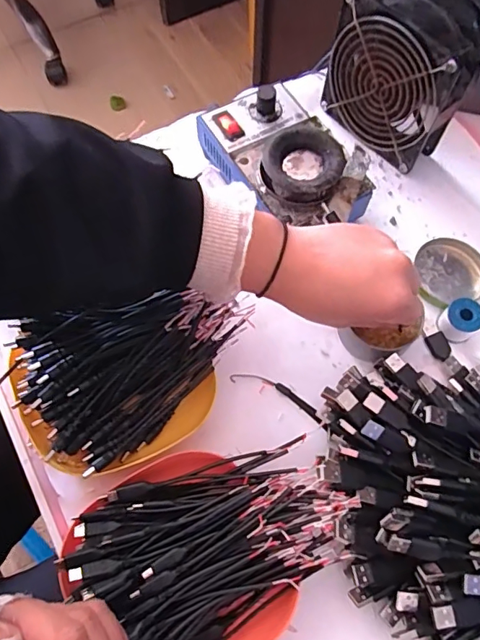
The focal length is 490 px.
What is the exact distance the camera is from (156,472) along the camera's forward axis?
1.088 feet

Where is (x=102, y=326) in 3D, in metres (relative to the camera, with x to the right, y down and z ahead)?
(-0.101, 0.007, 0.358)

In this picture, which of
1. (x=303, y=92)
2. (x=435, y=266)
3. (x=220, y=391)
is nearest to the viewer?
(x=220, y=391)

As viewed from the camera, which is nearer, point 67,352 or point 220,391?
point 67,352

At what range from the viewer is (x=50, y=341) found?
1.142 ft

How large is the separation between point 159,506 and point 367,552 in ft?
0.452

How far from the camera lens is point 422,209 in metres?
0.474

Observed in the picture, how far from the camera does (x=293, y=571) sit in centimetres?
29.6

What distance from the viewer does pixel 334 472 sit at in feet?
1.041

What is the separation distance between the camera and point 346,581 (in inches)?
12.74

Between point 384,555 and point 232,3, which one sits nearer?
point 384,555

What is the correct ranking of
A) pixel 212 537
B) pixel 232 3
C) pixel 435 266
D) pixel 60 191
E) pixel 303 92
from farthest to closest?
pixel 232 3 → pixel 303 92 → pixel 435 266 → pixel 212 537 → pixel 60 191

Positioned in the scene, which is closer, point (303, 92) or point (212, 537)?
point (212, 537)

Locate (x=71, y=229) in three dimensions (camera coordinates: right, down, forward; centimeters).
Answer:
(-9.0, -4.7, 26.6)

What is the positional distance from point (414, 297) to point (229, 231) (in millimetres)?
127

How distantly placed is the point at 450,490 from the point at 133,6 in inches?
61.99

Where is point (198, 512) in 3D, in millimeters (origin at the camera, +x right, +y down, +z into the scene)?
(-26, 123, 300)

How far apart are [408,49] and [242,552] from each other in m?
0.401

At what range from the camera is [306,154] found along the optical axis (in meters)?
0.425

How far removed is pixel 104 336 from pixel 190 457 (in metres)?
0.108

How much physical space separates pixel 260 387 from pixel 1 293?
0.664 feet

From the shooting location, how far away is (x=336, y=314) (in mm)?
330

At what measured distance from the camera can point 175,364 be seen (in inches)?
14.10
